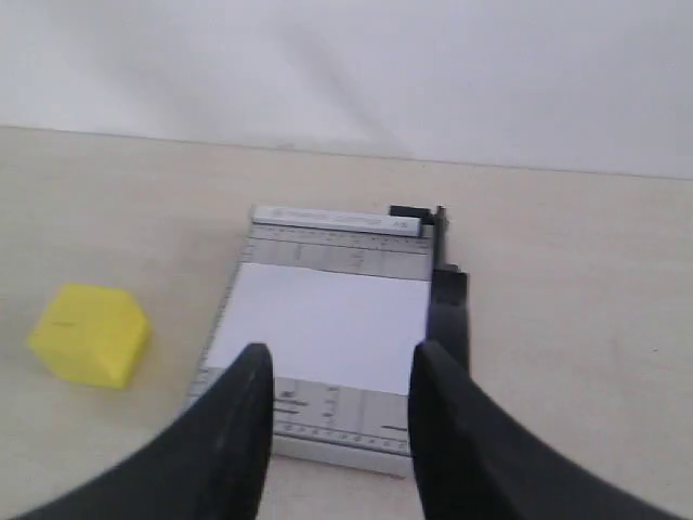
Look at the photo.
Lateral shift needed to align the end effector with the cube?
left: 0.198 m
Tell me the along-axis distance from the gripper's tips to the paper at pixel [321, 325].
0.283 m
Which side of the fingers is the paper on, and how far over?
left: 0.016 m
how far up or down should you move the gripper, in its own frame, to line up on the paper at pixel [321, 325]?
down: 0.148 m
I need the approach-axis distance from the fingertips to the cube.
0.273 m
